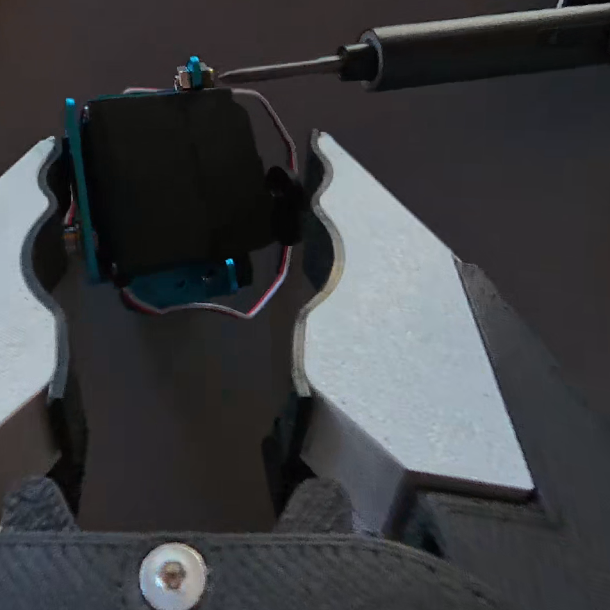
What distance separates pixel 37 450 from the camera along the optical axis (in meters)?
0.071

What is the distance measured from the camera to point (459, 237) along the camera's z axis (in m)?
0.202

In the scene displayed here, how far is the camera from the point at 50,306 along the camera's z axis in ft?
0.260

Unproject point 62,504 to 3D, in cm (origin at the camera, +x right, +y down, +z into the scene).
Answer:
(-2.6, 2.1, 6.1)

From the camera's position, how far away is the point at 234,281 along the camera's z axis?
0.426ft

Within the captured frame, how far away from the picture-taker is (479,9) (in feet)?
0.664

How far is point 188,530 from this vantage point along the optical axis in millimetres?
183

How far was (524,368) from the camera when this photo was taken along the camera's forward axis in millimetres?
84

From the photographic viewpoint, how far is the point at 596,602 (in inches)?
2.56

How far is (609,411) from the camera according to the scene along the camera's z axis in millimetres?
215
